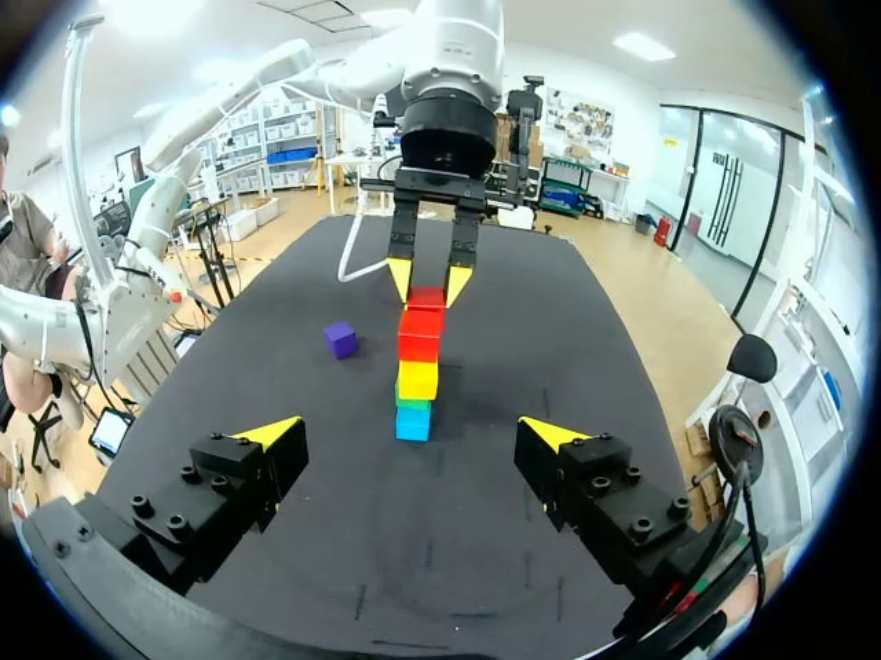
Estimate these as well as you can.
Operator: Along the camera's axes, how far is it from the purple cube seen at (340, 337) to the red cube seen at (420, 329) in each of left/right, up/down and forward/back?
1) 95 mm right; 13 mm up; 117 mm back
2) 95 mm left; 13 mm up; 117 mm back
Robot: 1
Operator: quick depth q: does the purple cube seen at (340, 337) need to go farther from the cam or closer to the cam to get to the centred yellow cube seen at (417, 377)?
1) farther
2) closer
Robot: 2
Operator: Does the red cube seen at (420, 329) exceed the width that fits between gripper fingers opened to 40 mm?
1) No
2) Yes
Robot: 1
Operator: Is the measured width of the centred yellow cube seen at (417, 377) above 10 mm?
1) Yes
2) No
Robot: 1
